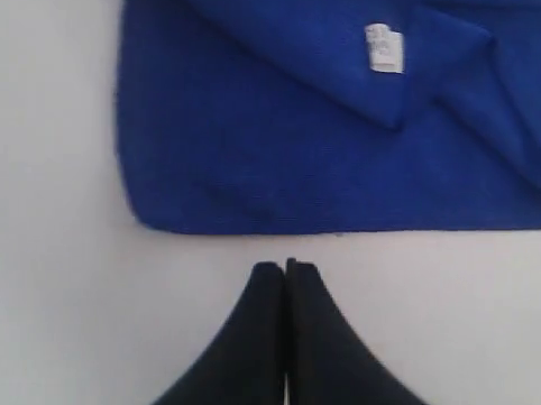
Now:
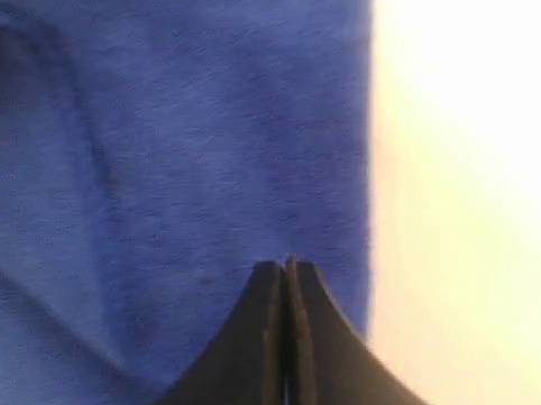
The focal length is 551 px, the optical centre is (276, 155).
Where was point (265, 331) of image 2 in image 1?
on the gripper
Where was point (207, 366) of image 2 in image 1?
on the gripper
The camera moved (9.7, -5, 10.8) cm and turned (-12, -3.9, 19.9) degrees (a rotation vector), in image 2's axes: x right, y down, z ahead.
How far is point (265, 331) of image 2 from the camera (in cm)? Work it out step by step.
Same point in image 1: it moves with the camera, so can't triangulate
Estimated depth ~ 8.7 cm
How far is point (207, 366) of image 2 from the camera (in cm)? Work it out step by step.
Same point in image 1: it moves with the camera, so can't triangulate
Estimated depth ~ 7.8 cm
